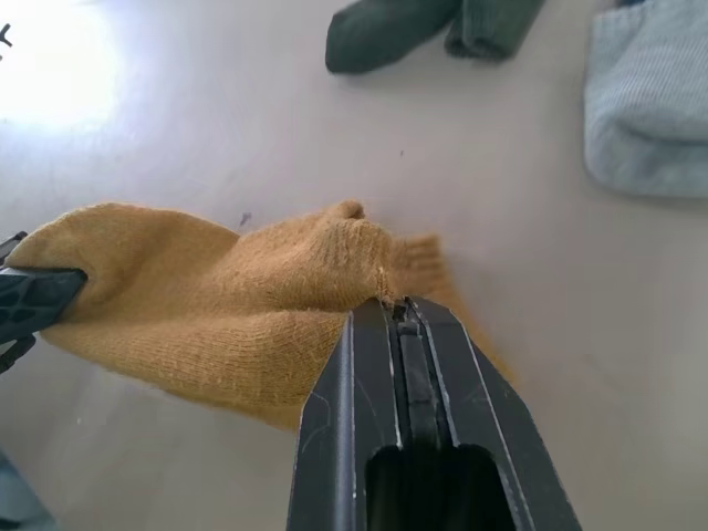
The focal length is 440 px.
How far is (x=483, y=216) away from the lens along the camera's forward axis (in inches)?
7.38

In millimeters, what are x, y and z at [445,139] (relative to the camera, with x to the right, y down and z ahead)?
(47, -61, 212)

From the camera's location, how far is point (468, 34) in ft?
0.65

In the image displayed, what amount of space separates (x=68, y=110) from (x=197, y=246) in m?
0.34

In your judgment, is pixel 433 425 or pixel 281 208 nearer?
pixel 433 425

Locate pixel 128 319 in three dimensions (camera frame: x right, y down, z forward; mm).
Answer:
(-89, 22, 176)

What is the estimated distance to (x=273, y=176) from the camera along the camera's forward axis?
0.26 meters

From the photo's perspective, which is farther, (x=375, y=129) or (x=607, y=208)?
(x=375, y=129)

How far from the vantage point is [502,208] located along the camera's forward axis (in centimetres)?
18.5

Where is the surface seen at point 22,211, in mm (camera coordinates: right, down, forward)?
(-287, -47, 379)

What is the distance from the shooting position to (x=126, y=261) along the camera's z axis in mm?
182

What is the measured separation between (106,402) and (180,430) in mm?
61

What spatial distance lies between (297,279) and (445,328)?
54 mm

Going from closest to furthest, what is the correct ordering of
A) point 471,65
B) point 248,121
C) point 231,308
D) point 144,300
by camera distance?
1. point 231,308
2. point 144,300
3. point 471,65
4. point 248,121

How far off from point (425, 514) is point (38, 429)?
11.20 inches

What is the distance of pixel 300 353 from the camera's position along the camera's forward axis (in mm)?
111

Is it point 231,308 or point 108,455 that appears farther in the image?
point 108,455

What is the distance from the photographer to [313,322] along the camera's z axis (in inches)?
4.39

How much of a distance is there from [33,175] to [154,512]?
1.127 ft

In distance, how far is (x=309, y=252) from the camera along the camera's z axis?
0.12 m

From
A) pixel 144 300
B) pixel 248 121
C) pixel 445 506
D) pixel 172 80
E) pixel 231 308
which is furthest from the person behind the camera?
pixel 172 80

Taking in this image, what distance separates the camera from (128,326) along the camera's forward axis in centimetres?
17.1

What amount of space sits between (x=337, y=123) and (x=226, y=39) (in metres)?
0.16
